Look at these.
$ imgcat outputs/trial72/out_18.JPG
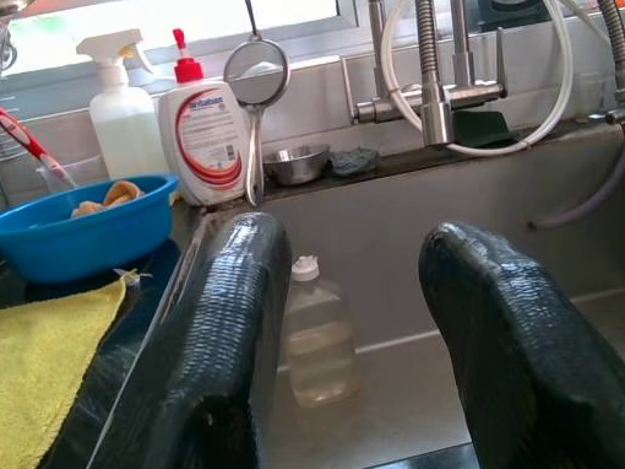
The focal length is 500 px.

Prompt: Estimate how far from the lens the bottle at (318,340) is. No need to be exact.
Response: 53cm

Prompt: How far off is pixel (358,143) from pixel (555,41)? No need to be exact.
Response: 28cm

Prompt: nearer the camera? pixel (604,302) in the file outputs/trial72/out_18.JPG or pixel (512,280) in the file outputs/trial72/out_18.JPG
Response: pixel (512,280) in the file outputs/trial72/out_18.JPG

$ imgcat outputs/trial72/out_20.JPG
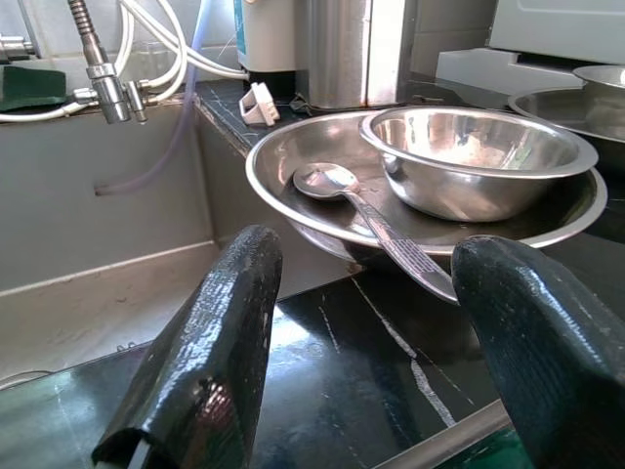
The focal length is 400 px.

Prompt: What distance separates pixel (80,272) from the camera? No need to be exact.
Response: 54cm

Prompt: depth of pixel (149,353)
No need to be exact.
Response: 6cm

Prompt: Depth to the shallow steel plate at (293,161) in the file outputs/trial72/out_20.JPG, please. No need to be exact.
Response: 26cm

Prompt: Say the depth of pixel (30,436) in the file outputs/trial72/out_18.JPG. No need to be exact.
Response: 22cm

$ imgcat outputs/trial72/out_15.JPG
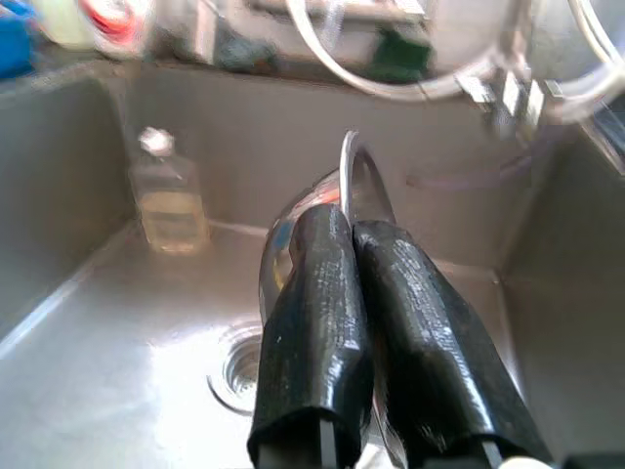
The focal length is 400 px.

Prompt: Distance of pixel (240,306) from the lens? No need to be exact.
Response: 47cm

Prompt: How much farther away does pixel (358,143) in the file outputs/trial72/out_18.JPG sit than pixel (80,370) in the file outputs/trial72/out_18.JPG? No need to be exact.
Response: 33cm

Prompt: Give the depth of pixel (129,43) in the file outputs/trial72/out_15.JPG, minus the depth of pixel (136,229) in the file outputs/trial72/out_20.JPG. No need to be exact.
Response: -11cm

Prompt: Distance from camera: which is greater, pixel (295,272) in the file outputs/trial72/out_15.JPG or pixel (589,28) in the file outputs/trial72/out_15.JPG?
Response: pixel (589,28) in the file outputs/trial72/out_15.JPG

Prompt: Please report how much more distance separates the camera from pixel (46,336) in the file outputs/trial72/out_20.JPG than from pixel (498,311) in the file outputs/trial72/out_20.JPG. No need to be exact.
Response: 37cm

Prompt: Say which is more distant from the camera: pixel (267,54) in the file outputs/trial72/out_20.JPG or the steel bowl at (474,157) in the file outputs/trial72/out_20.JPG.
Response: pixel (267,54) in the file outputs/trial72/out_20.JPG

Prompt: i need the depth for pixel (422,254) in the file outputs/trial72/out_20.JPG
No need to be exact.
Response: 15cm

